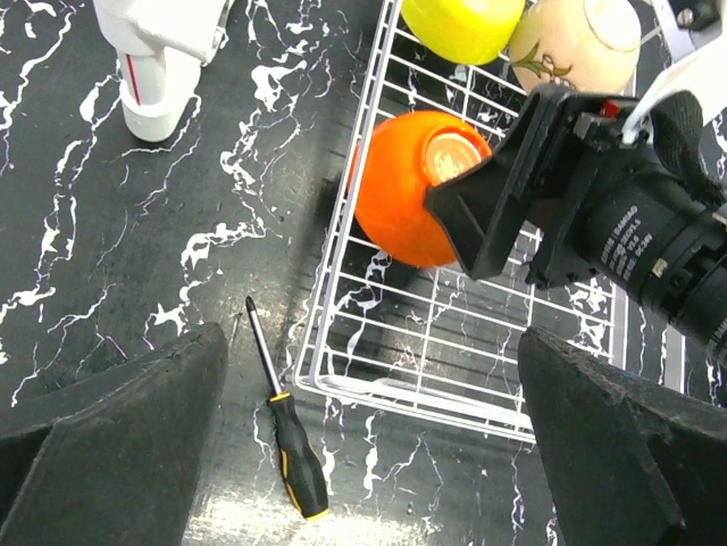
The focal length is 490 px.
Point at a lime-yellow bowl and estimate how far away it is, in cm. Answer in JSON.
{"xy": [462, 27], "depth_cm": 37.9}
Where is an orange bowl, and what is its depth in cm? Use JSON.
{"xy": [428, 147], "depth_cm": 31.5}
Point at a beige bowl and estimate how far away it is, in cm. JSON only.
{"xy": [576, 39], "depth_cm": 39.0}
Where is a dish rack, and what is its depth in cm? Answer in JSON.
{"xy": [412, 330], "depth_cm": 39.6}
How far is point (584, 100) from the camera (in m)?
0.205
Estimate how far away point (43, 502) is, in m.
0.067
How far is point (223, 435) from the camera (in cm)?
33.1
